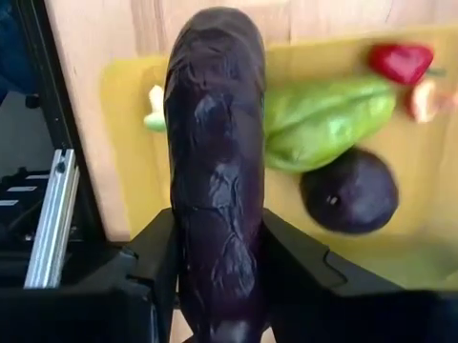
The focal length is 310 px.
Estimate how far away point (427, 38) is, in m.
0.221
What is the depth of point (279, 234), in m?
0.085
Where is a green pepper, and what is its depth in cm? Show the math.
Position in the image: (328, 109)
Endpoints: (326, 81), (334, 159)
Apparent span = sqrt((334 - 326)^2 + (159 - 81)^2) = 78 px
Actual span: about 5.4 cm
Distance from the camera = focal length * actual span / apparent span = 310 * 5.4 / 78 = 21.5 cm
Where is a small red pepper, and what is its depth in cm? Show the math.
Position in the image: (401, 62)
Endpoints: (401, 44), (401, 84)
Apparent span = 84 - 44 = 40 px
Actual span: about 2.7 cm
Distance from the camera = focal length * actual span / apparent span = 310 * 2.7 / 40 = 20.9 cm
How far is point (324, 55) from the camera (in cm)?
23.7
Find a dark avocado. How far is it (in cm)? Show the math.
Position in the image: (350, 191)
Endpoints: (312, 217), (391, 174)
Apparent span = sqrt((391 - 312)^2 + (217 - 174)^2) = 90 px
Actual span: about 6.8 cm
Distance from the camera = focal length * actual span / apparent span = 310 * 6.8 / 90 = 23.4 cm
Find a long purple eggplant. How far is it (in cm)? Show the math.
Position in the image: (215, 163)
Endpoints: (171, 175), (264, 174)
Apparent span = sqrt((264 - 171)^2 + (175 - 174)^2) = 93 px
Actual span: about 2.7 cm
Distance from the camera = focal length * actual span / apparent span = 310 * 2.7 / 93 = 9.0 cm
